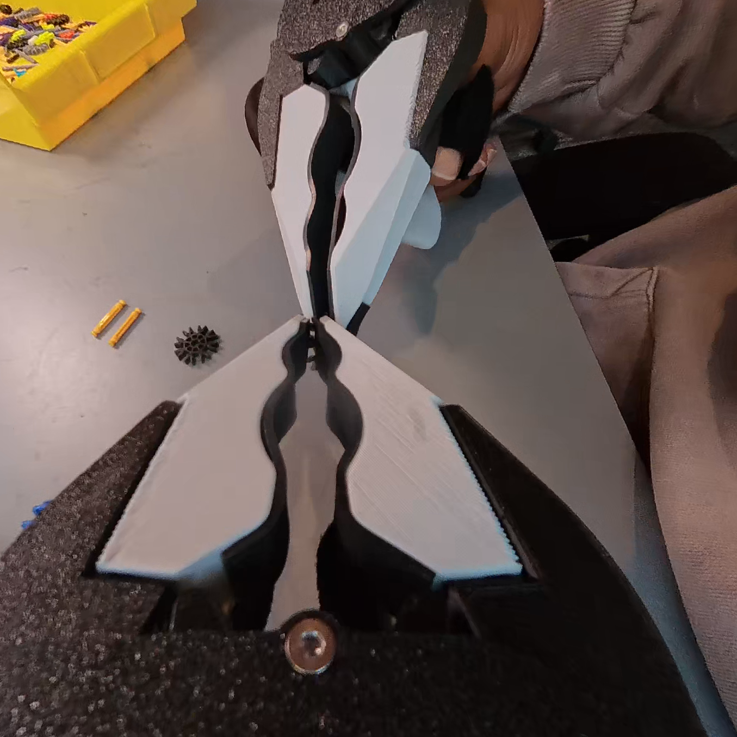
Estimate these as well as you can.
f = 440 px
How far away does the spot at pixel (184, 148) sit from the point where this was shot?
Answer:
12.3 inches
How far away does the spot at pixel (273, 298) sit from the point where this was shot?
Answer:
9.4 inches
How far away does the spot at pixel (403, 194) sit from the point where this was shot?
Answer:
5.8 inches
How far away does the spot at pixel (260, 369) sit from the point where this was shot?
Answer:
4.2 inches
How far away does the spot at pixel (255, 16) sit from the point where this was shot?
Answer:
16.6 inches
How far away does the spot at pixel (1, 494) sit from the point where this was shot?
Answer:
7.0 inches
